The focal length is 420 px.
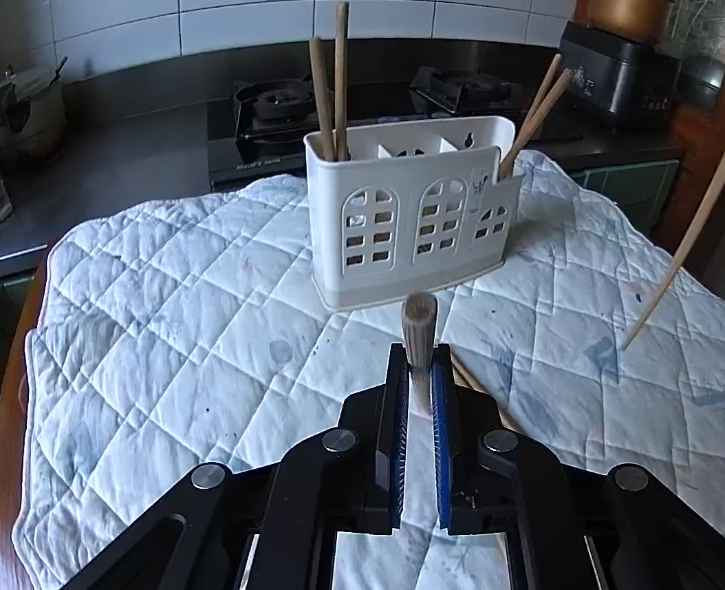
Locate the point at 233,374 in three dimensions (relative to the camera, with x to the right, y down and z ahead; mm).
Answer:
(-105, 65, 328)

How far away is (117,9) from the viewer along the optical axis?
27.33 inches

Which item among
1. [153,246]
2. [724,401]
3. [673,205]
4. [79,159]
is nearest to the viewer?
[724,401]

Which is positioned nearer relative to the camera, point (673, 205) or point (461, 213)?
point (461, 213)

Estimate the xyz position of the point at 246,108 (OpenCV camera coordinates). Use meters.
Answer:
(-0.222, -0.333, 0.707)

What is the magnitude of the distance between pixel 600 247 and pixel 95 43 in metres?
1.109

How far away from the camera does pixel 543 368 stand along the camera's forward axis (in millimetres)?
333

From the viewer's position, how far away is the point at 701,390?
296 mm

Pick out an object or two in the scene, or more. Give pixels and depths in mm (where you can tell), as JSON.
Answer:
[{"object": "brown chopstick", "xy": [418, 326]}, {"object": "quilted cloth", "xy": [176, 326], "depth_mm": 363}, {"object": "white plastic utensil holder", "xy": [413, 211], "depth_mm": 332}]

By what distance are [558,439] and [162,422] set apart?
299 millimetres

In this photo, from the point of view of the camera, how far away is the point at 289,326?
36.8 centimetres

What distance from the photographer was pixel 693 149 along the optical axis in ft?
2.754

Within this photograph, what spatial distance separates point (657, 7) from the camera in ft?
2.096

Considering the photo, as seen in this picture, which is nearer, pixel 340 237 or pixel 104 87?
pixel 340 237

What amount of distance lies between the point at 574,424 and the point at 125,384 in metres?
0.363

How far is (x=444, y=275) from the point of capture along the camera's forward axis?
1.309ft

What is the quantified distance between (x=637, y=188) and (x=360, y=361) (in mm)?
908

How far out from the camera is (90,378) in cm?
31.8
